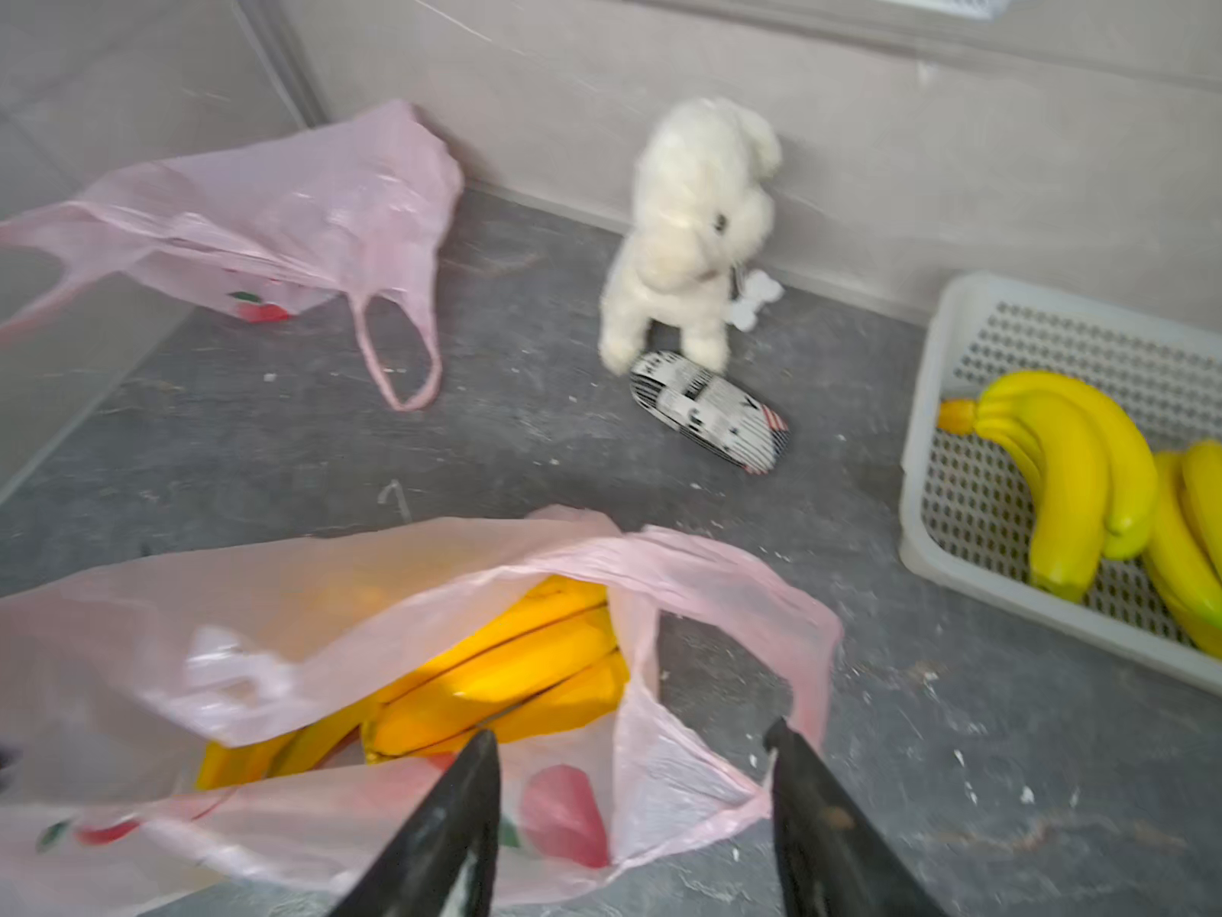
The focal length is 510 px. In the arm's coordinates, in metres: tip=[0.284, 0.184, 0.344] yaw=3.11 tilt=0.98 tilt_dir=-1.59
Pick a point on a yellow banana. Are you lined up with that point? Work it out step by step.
Yellow banana: pixel (535, 660)
Where the gripper would land if lowered straight down: (652, 768)
Offset right in the image ~ -0.078 m
Offset up in the image ~ 0.057 m
Image right, in the arm's axes = (cos(yaw), sin(yaw)) = (cos(3.11), sin(3.11)) = (-1.000, 0.032)
Image up, in the arm's axes = (-sin(yaw), cos(yaw)) = (-0.032, -1.000)
Move = offset right * image right + offset up * image up = -0.078 * (-1.000, 0.032) + 0.057 * (-0.032, -1.000) = (0.076, -0.059) m
Goal = tip + move = (0.284, 0.184) + (0.076, -0.059) = (0.360, 0.125) m
Length of the move = sqrt(0.076**2 + (-0.059)**2) = 0.096 m
Lined up (within 0.02 m)? 0.096 >= 0.02, so no
